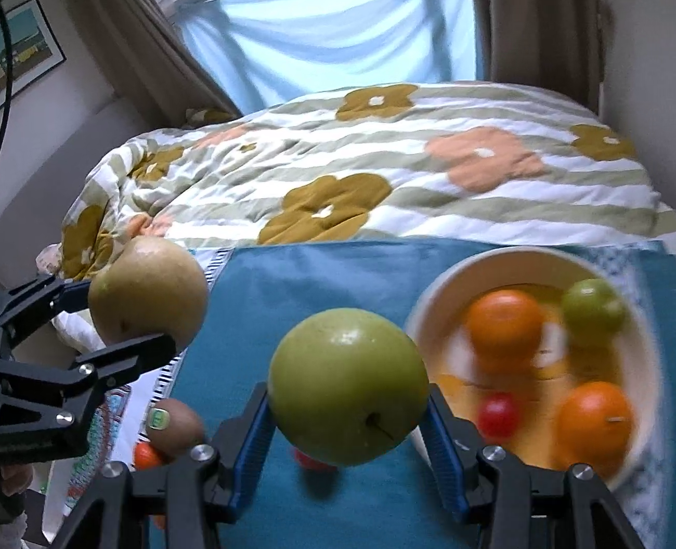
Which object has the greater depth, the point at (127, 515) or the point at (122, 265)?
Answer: the point at (122, 265)
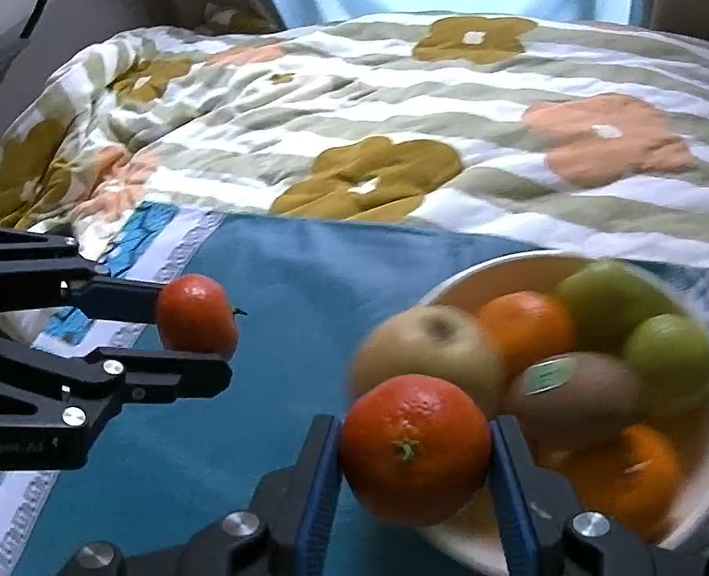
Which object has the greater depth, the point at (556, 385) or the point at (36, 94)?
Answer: the point at (36, 94)
